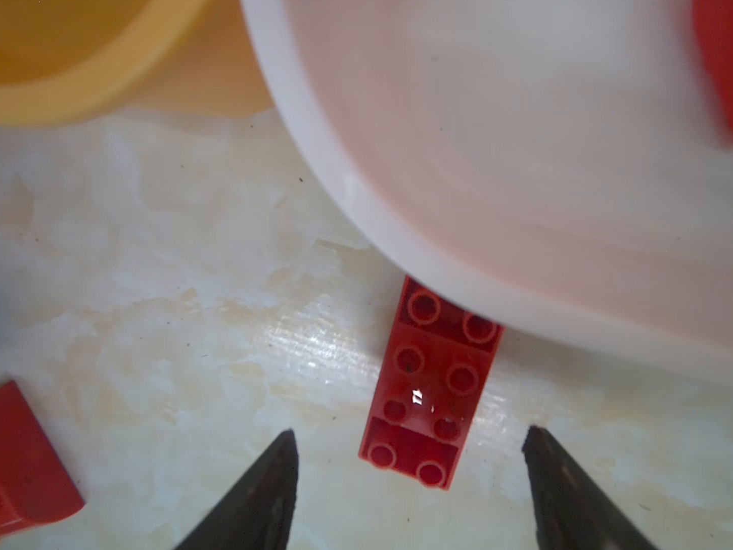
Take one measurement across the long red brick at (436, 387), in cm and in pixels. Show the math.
True span ≈ 3.1 cm
Opposite edges: (381, 368), (478, 402)
Span in pixels = sqrt((478 - 381)^2 + (402 - 368)^2) = 103 px
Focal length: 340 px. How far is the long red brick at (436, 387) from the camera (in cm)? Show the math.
Depth = focal length * true span / span in pixels = 340 * 3.1 / 103 = 10.2 cm
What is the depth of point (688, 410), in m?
0.115
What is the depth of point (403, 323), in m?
0.101
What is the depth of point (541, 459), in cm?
8.5
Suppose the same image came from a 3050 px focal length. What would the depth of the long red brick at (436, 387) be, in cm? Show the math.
Depth = focal length * true span / span in pixels = 3050 * 3.1 / 103 = 91.8 cm
